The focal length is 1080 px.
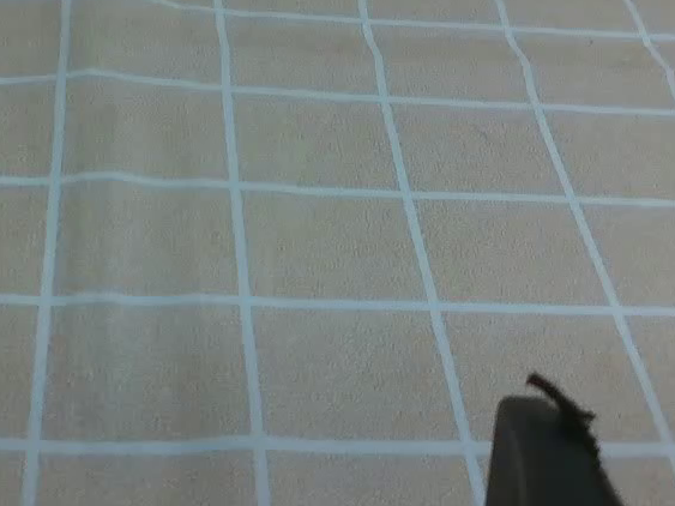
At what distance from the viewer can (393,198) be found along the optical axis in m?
0.294

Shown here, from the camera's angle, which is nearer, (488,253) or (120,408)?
(120,408)

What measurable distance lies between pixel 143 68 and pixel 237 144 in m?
0.040

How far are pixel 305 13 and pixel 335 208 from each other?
0.086 meters

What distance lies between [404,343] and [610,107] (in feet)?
0.400

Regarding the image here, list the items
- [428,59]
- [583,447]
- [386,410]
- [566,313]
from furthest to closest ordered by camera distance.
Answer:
1. [428,59]
2. [566,313]
3. [386,410]
4. [583,447]

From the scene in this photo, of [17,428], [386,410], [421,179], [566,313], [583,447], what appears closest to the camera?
[583,447]

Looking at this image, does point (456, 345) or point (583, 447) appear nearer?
point (583, 447)

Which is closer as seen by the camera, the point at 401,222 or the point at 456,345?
the point at 456,345

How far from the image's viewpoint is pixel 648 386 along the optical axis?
10.54 inches

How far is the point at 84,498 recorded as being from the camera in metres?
0.220

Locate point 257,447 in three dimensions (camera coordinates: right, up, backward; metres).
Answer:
(-0.017, -0.042, -0.236)

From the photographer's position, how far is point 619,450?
25.4 cm

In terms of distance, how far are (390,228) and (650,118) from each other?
0.102 metres

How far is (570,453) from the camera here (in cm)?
10.3

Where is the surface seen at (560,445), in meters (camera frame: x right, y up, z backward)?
(0.021, -0.018, -0.105)

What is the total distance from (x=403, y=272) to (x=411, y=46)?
0.315 ft

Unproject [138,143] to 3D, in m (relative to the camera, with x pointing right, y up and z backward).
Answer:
(-0.054, 0.030, -0.291)

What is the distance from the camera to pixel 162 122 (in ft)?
0.976

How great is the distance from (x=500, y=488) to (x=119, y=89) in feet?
0.713

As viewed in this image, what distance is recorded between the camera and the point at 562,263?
0.953 feet

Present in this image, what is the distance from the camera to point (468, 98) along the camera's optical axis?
33.0 centimetres

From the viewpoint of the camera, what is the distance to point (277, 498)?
22.9 cm
